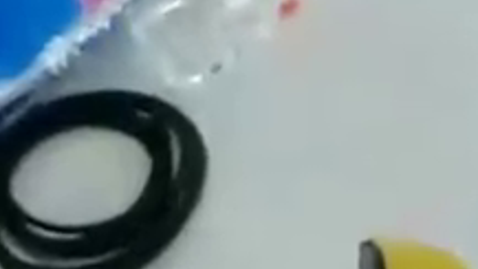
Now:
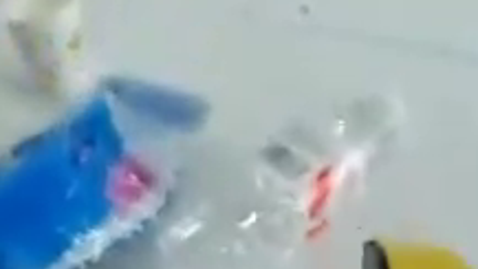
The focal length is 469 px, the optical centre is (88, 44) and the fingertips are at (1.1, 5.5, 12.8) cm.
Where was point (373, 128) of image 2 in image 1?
out of view
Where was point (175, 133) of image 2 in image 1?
out of view
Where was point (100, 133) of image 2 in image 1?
out of view
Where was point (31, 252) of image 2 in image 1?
[6, 60]
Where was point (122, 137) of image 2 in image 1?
out of view
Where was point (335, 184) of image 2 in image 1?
out of view
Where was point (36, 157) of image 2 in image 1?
out of view
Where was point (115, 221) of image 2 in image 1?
[86, 19]
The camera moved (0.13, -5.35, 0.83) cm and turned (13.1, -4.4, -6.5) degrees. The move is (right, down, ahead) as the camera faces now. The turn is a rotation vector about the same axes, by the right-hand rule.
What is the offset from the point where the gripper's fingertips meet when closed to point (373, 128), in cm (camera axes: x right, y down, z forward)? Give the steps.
Same point in image 1: out of view, so can't triangulate
Depth ~ 23.6 cm
Right of the camera ~ 16.7 cm
Down from the camera ~ 5.0 cm
Offset = (right, down, depth) - fingertips = (16.7, 5.0, 23.6) - (1.1, 5.5, 12.8) = (15.6, -0.5, 10.8) cm
Between the fingers? no
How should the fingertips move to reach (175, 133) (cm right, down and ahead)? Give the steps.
Same point in image 1: out of view, so can't triangulate
Depth ~ 30.6 cm
Right of the camera ~ 5.8 cm
Down from the camera ~ 6.0 cm
Offset = (right, down, depth) - fingertips = (5.8, 6.0, 30.6) - (1.1, 5.5, 12.8) = (4.7, 0.5, 17.8) cm
Between the fingers? no
